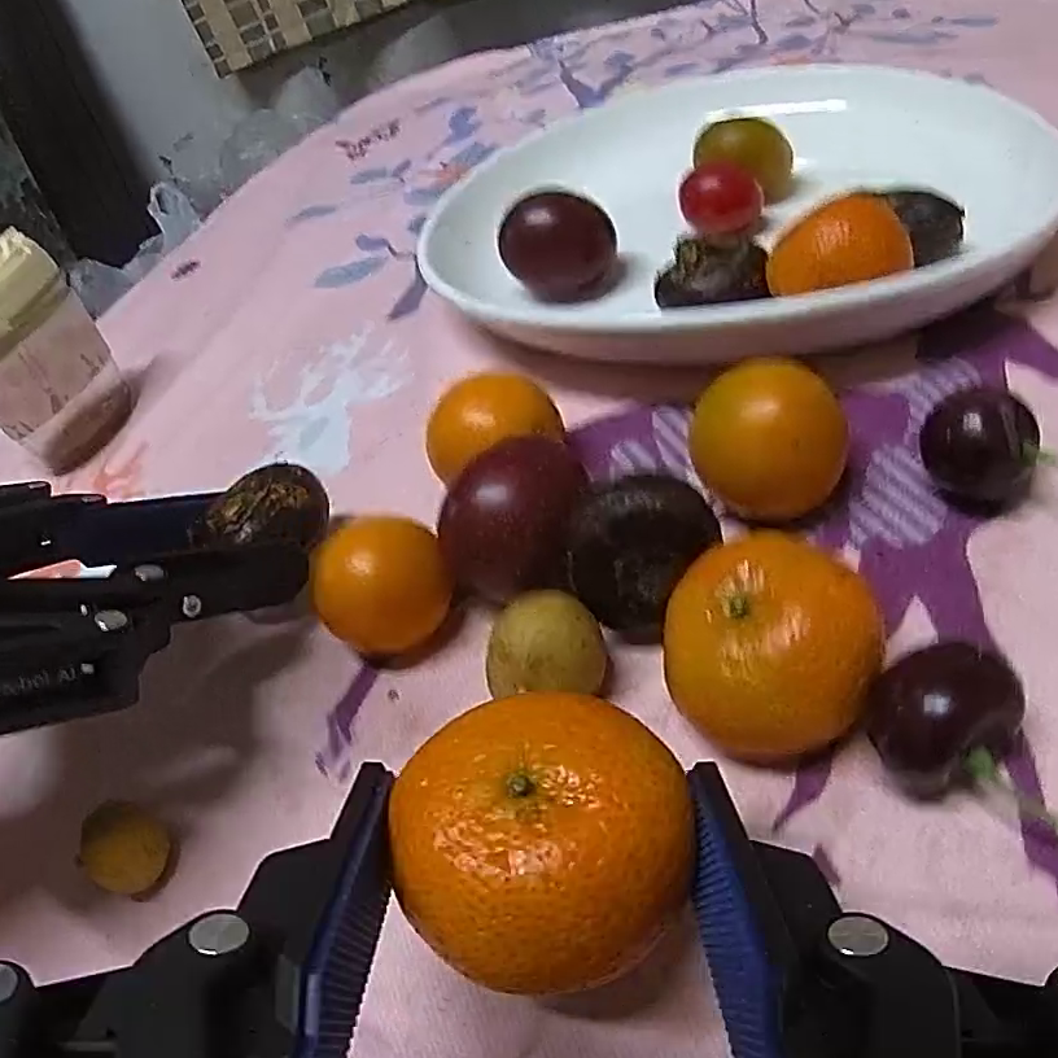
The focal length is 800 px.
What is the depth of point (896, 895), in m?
0.122
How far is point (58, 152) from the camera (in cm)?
124.1
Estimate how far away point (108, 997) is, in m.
0.068
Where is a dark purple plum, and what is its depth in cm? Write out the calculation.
Location: (512, 514)
Edge pixels: (489, 601), (529, 435)
Span in pixels = sqrt((529 - 489)**2 + (601 - 435)**2) = 171 px
Physical span ~ 4.0 cm
Distance = focal length * physical span / span in pixels = 800 * 4.0 / 171 = 18.7 cm
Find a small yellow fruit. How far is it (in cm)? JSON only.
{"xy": [126, 848], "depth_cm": 16.8}
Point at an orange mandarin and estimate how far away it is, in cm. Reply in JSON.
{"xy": [541, 844], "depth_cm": 9.8}
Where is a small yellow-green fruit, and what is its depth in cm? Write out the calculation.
Location: (545, 643)
Edge pixels: (487, 645), (606, 642)
Span in pixels = sqrt((606 - 487)**2 + (645 - 642)**2) = 119 px
Physical span ~ 2.5 cm
Distance = focal length * physical span / span in pixels = 800 * 2.5 / 119 = 16.8 cm
